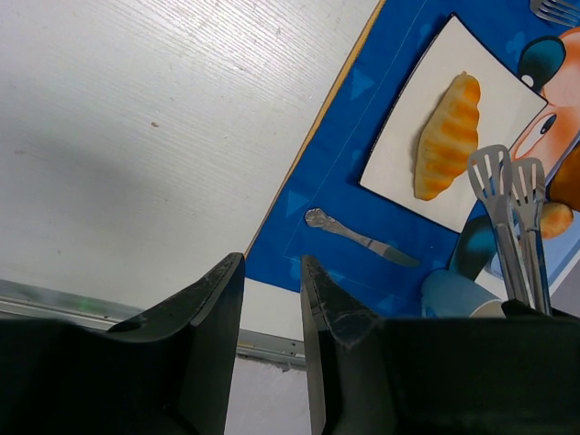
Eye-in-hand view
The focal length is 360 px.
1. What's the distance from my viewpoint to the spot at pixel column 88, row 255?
Around 0.378 m.
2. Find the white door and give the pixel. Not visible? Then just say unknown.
unknown
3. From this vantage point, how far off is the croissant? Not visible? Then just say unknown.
That's 0.432 m.
